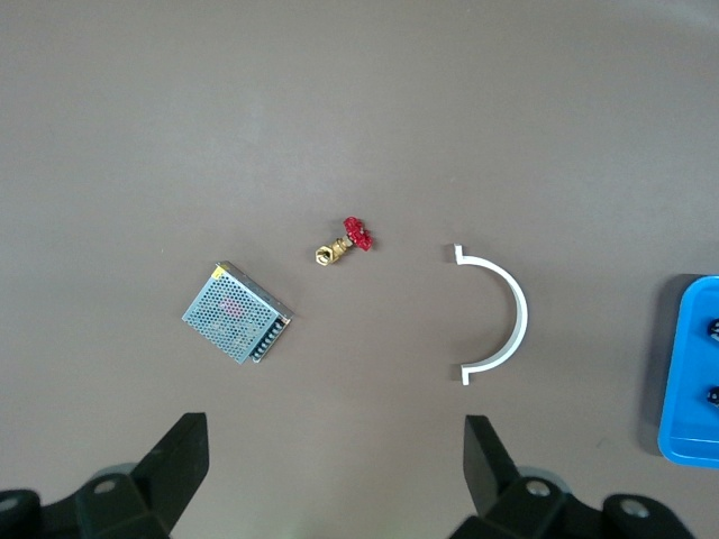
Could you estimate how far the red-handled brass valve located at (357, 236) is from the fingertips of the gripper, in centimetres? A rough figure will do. 43 centimetres.
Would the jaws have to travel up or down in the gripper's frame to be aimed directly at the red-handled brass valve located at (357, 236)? Up.
